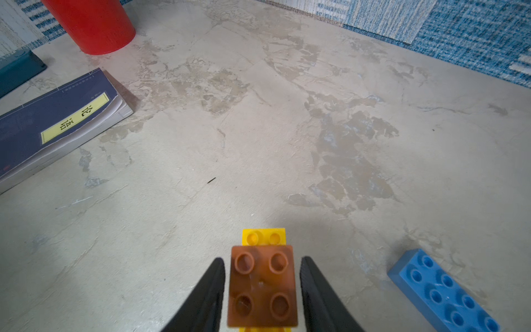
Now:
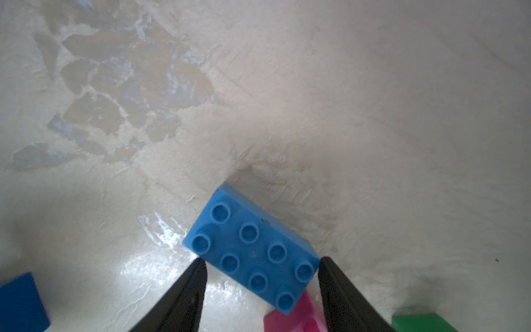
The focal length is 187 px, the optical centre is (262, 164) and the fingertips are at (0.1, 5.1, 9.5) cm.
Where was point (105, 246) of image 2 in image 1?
[326, 259]
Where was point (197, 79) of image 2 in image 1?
[384, 186]
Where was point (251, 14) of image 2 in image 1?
[412, 165]
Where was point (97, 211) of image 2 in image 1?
[325, 237]
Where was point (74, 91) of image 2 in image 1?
[323, 176]
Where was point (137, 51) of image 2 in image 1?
[355, 167]
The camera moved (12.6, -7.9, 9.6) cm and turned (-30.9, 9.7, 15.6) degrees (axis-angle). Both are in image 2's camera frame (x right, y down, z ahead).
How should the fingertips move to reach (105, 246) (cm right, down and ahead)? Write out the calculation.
Match in image 1: (326, 259)
Lens distortion: small
Corrected for the turn = (326, 259) rotated by (30.9, -9.7, -15.6) degrees = (295, 137)
Disparity in x = 295 - 105 = 190 px
Pixels from centre = 295 - 262 = 33 px
Depth = (focal length * move right - pixels from centre * move ahead) / disparity = (187 * 12.6 - 33 * 9.6) / 190 = (2356.2 - 316.8) / 190 = 2039.4 / 190 = 10.7 cm
Right of the camera ~ -9.0 cm
Down from the camera ~ 4.4 cm
Offset = (right, down, depth) - fingertips = (-9.0, 4.4, 10.7) - (0.1, 5.1, 9.5) = (-9.1, -0.7, 1.2) cm
Is that point where the fingertips would close? no
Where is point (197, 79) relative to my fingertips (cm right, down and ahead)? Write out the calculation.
Match in image 1: (384, 186)
Lens distortion: small
Corrected for the turn = (384, 186) rotated by (30.9, -9.7, -15.6) degrees = (343, 51)
Disparity in x = 343 - 197 = 146 px
Pixels from centre = 343 - 262 = 81 px
Depth = (focal length * move right - pixels from centre * move ahead) / disparity = (187 * 12.6 - 81 * 9.6) / 146 = (2356.2 - 777.6) / 146 = 1578.6 / 146 = 10.8 cm
Right of the camera ~ -3.7 cm
Down from the camera ~ -4.6 cm
Offset = (right, down, depth) - fingertips = (-3.7, -4.6, 10.8) - (0.1, 5.1, 9.5) = (-3.8, -9.7, 1.3) cm
Is that point where the fingertips would close? no
